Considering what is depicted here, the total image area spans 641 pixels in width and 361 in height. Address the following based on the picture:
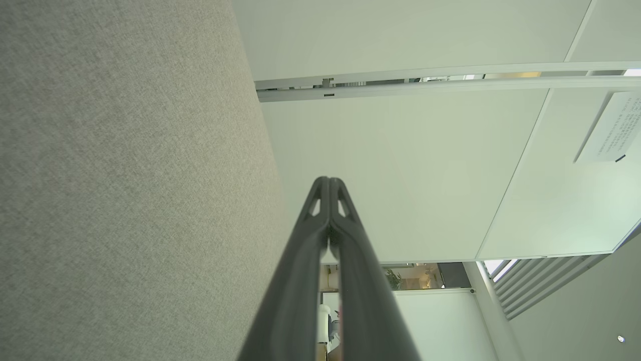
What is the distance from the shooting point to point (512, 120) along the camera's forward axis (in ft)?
2.767

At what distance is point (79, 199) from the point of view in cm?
13.5

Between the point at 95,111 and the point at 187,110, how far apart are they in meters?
0.085

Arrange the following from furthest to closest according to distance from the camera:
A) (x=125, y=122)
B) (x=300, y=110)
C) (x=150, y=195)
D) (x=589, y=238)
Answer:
(x=589, y=238) → (x=300, y=110) → (x=150, y=195) → (x=125, y=122)

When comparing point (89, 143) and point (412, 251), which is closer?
point (89, 143)

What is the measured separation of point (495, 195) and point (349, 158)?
0.677m

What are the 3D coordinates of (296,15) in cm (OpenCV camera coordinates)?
(-7.1, -44.0, 68.4)

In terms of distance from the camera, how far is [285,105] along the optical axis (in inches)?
34.07

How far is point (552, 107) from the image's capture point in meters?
0.782

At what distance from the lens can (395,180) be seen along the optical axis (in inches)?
41.85

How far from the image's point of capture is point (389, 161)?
1.002 m

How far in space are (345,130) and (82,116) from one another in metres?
0.825

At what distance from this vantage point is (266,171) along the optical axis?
0.451 meters

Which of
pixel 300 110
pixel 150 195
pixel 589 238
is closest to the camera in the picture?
pixel 150 195

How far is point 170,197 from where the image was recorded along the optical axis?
8.00 inches

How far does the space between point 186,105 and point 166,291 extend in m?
0.164

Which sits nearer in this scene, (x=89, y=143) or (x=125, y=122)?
(x=89, y=143)

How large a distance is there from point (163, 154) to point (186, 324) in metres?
0.163

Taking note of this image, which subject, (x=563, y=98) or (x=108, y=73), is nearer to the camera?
(x=108, y=73)

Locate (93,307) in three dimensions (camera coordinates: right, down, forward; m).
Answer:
(-0.143, 0.085, 0.145)

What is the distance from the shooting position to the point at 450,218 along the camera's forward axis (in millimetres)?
1186

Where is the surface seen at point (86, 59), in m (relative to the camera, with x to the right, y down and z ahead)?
(-0.137, -0.065, 0.135)

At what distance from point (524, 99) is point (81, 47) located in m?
1.056
